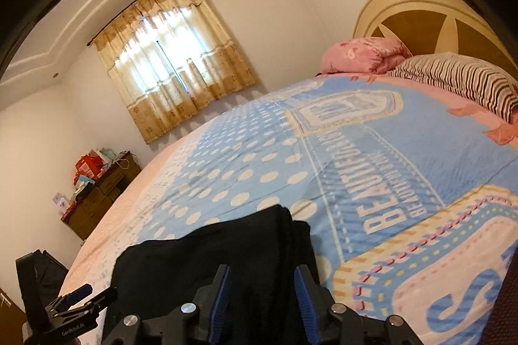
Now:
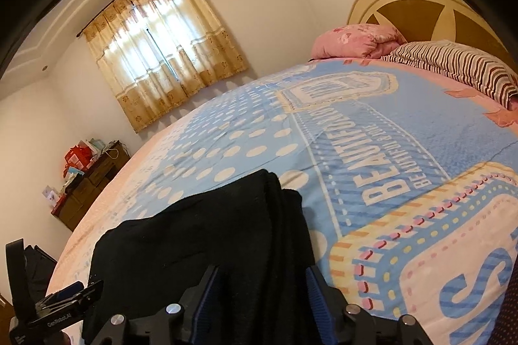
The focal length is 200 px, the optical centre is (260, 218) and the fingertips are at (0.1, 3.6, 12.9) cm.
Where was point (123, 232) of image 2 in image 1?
[147, 251]
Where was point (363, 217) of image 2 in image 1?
[363, 245]
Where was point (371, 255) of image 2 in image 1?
[368, 278]
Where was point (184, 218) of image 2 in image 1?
[208, 244]
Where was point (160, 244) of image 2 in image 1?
[186, 266]
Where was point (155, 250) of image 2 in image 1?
[181, 271]
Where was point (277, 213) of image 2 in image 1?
[287, 242]
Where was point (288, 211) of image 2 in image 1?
[297, 240]
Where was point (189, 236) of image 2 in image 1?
[213, 260]
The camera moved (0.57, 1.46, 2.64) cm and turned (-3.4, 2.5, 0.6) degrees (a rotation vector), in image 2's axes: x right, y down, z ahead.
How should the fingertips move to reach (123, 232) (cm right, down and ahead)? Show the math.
In image 1: (147, 251)
Lens distortion: too large to triangulate
Estimated depth: about 19.2 cm
Right of the camera: about -15.9 cm
Down from the camera: about 1.7 cm
From the fingertips = (right, down, depth) - fingertips = (-15.9, 1.7, 19.2) - (0.1, 3.6, 12.9) = (-16.0, -1.9, 6.3) cm
Would closing now pinch that exact spot? no
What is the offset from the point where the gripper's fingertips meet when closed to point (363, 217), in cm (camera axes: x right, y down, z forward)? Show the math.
In image 1: (363, 245)
Lens distortion: too large to triangulate
Estimated depth: about 14.5 cm
Right of the camera: about 8.2 cm
Down from the camera: about -0.1 cm
From the fingertips = (right, down, depth) - fingertips = (8.2, -0.1, 14.5) - (0.1, 3.6, 12.9) = (8.1, -3.7, 1.6) cm
Would closing now pinch that exact spot? no
